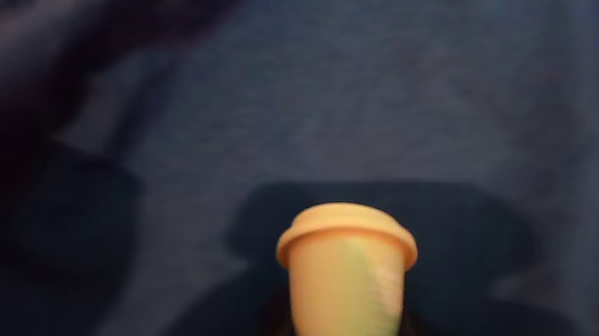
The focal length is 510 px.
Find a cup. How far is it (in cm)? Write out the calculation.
Pixel: (346, 254)
Edges: (292, 304), (402, 304)
Size in the image = 402 - 292 = 110 px
True size ≈ 2.6 cm
Distance = focal length * true size / size in the image = 510 * 2.6 / 110 = 12.1 cm
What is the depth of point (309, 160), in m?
0.186
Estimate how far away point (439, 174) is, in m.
0.184
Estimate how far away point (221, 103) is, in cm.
20.1
